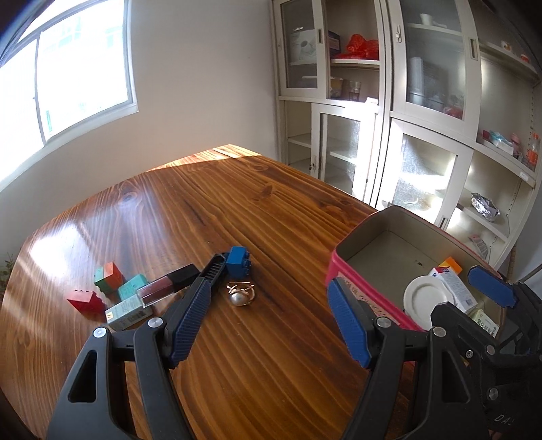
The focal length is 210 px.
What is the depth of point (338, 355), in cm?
17.9
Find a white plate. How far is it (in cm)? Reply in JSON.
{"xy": [426, 290], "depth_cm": 17.1}
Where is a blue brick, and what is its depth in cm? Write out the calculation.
Pixel: (237, 263)
Endpoints: (238, 246), (238, 279)
Span in the image = 279 − 246 = 33 px
Physical span ≈ 4.3 cm
Distance from the camera = focal length × physical span ÷ span in the image = 210 × 4.3 ÷ 33 = 27.4 cm
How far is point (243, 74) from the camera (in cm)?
111.7
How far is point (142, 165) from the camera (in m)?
1.054
